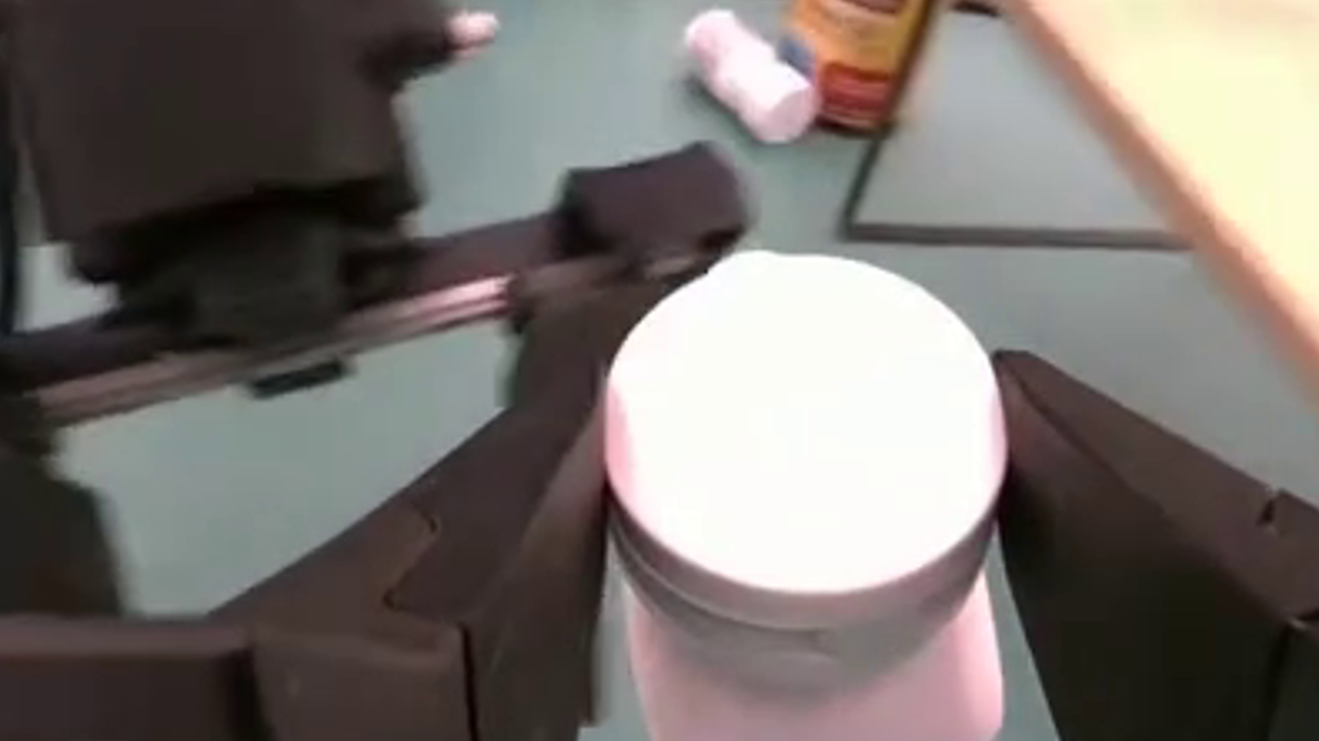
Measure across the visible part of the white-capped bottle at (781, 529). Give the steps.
Actual span ≈ 3.2 cm
Endpoints: (616, 529), (993, 529)
Apparent span = 993 - 616 = 377 px
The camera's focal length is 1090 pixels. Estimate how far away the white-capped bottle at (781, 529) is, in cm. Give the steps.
Distance from the camera = focal length * actual span / apparent span = 1090 * 3.2 / 377 = 9.3 cm
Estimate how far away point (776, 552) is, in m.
0.088
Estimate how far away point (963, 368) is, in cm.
9.9
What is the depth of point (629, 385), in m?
0.099
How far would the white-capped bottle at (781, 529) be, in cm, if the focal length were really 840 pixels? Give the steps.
Distance from the camera = focal length * actual span / apparent span = 840 * 3.2 / 377 = 7.1 cm
